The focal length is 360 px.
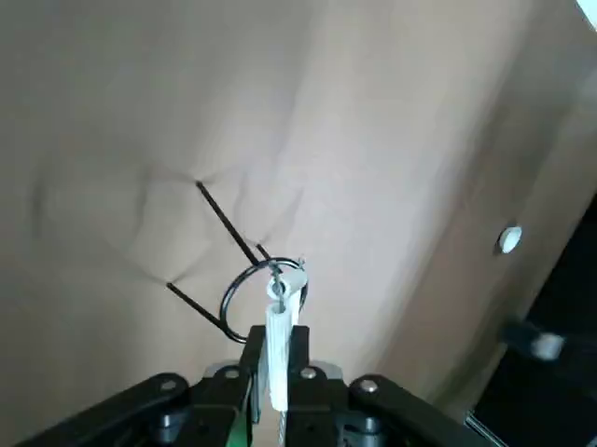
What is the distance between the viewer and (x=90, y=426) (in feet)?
0.284

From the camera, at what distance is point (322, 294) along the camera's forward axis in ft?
1.758

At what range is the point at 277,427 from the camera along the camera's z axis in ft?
2.031

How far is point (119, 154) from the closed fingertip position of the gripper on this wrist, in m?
0.233

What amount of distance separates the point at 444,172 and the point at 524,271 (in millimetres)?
626

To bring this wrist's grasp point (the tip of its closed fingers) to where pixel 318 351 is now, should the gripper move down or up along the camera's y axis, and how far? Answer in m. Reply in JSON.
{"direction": "down", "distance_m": 0.151}

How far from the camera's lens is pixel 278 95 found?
1.186 ft

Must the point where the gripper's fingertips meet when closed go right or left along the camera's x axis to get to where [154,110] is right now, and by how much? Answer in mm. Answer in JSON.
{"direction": "left", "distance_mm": 114}

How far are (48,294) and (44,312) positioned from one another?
0.018 meters

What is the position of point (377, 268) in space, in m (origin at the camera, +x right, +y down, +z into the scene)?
(0.126, 0.065, 0.590)

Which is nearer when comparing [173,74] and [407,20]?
[173,74]

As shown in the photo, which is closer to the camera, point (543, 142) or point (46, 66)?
point (46, 66)

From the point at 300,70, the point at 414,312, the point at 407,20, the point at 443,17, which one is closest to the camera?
the point at 300,70

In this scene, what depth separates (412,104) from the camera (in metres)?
0.477

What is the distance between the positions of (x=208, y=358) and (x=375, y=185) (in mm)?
318

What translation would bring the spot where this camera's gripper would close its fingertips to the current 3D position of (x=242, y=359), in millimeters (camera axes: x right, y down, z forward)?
(-11, -7, -36)

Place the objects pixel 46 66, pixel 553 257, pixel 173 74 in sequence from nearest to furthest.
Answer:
pixel 46 66, pixel 173 74, pixel 553 257

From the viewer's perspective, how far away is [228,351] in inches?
18.63

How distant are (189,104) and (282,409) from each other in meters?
0.263

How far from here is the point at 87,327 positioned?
34.8cm

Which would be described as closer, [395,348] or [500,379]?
[395,348]

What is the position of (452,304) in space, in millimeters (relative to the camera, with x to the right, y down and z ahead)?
(349, 172, 823)

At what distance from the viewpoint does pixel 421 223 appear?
1.998ft

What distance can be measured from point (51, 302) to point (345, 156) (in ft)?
1.124

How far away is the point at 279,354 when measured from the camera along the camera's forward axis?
0.479ft

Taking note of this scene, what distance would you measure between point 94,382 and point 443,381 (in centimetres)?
92.5

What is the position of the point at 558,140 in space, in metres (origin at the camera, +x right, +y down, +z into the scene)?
(0.563, -0.194, 0.782)
